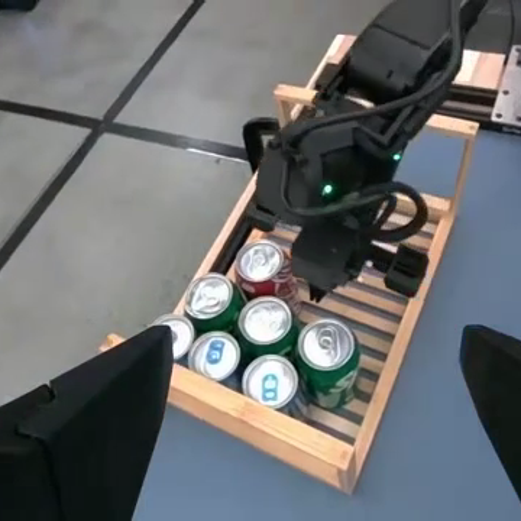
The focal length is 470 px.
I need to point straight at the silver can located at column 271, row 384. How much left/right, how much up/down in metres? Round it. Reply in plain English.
Shift 0.01 m to the left and 0.19 m down.
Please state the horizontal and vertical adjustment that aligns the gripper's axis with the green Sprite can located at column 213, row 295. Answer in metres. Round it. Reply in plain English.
To line the gripper up with the green Sprite can located at column 213, row 295 in its own frame, it should move 0.07 m to the left and 0.14 m down.
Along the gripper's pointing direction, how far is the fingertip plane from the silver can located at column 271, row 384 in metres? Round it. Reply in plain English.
It's 0.27 m.
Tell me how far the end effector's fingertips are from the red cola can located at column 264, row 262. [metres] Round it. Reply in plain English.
Around 0.41 m to the red cola can located at column 264, row 262.
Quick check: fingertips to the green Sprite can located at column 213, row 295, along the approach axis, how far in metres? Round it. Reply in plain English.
0.36 m in the pointing direction.
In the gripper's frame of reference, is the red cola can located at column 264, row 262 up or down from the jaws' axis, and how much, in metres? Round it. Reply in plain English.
The up/down offset of the red cola can located at column 264, row 262 from the tool axis, in the end effector's frame, is 0.12 m down.
